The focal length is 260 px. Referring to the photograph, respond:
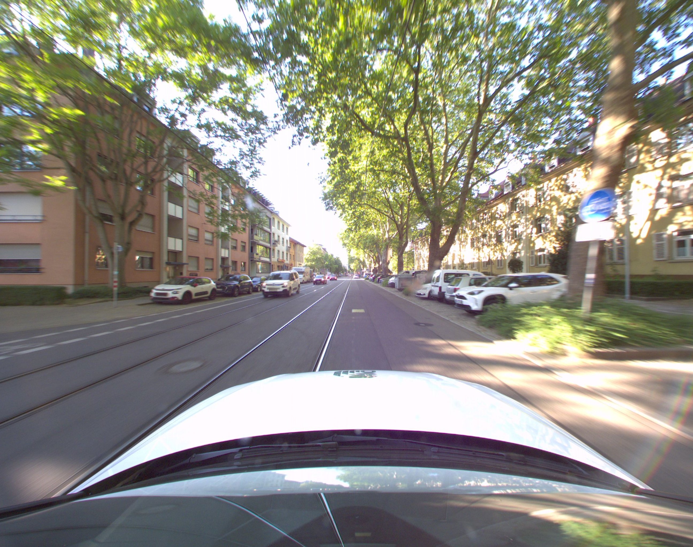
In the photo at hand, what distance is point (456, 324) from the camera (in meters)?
8.16

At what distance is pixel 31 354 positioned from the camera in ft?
16.5

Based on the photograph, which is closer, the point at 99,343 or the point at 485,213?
the point at 99,343

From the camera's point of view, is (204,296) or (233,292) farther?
(233,292)

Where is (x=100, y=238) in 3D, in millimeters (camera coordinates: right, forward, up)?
(-15582, 16134, 2081)

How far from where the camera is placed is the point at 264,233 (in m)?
49.5

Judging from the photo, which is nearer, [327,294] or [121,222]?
[121,222]

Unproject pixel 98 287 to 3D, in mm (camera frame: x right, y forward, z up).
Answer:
(-14072, 14417, -846)

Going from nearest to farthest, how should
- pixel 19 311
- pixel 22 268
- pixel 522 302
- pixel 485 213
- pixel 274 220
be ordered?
pixel 522 302 → pixel 19 311 → pixel 22 268 → pixel 485 213 → pixel 274 220

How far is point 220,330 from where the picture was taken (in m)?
7.17

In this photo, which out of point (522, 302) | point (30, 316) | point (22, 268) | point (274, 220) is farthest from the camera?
point (274, 220)

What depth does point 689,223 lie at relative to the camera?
534 inches

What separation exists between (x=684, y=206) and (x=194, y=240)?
1413 inches

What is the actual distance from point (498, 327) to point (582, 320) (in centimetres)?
189

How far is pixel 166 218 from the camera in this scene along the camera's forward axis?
21425mm

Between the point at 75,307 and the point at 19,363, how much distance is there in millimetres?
9884

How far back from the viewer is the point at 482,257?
35224 millimetres

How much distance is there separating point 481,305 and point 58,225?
2202 cm

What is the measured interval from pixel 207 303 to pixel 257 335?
976cm

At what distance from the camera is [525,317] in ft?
19.0

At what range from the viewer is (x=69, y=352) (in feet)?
17.0

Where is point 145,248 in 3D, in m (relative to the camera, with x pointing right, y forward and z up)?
(-15.54, 19.53, 1.74)

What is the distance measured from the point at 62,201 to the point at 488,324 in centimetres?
2213
